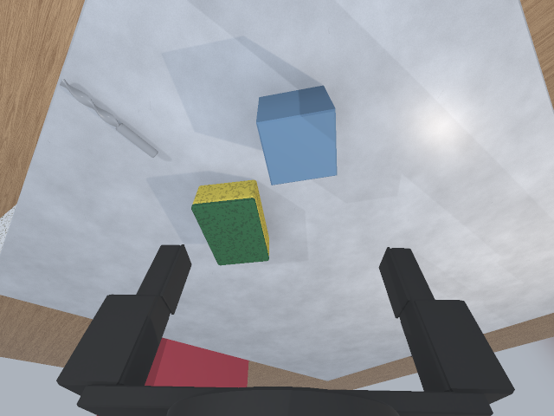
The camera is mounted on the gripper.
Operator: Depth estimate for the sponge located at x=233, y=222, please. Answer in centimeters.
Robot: It's 28.8 cm away.
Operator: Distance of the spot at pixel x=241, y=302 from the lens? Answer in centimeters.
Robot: I'd estimate 49.1 cm.
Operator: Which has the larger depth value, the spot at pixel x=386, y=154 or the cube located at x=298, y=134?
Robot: Farther: the spot at pixel x=386, y=154
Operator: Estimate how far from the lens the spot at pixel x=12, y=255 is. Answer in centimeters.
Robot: It's roughly 38.6 cm from the lens.
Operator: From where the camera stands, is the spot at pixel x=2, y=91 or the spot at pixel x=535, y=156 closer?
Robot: The spot at pixel x=535, y=156 is the nearer one.
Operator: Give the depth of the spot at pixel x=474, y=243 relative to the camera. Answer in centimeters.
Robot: Roughly 38.1 cm from the viewpoint.
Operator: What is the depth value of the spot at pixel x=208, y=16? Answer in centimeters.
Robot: It's 19.6 cm away.
